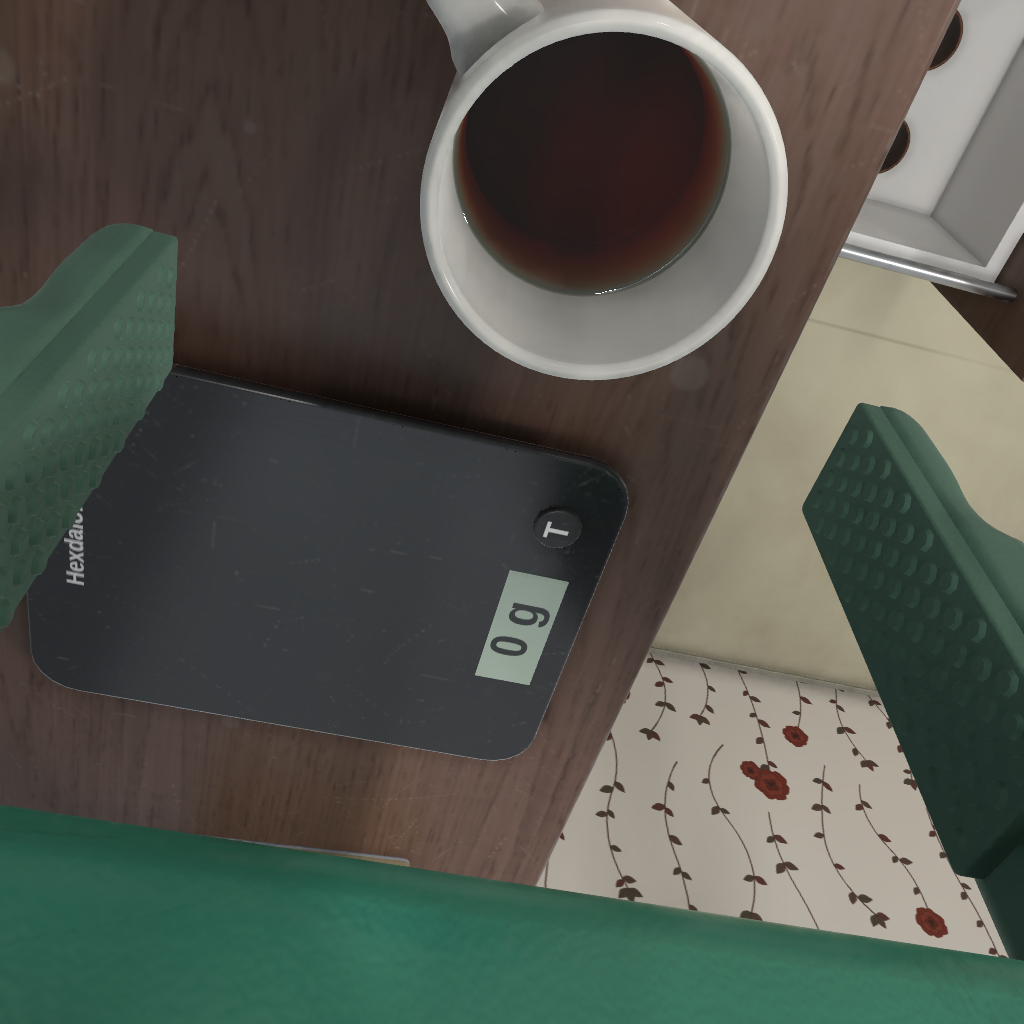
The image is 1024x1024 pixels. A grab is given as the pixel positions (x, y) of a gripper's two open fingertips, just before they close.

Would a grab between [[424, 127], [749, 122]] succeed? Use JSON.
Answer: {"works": true}

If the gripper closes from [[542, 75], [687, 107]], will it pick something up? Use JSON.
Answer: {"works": false, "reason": "too_narrow"}

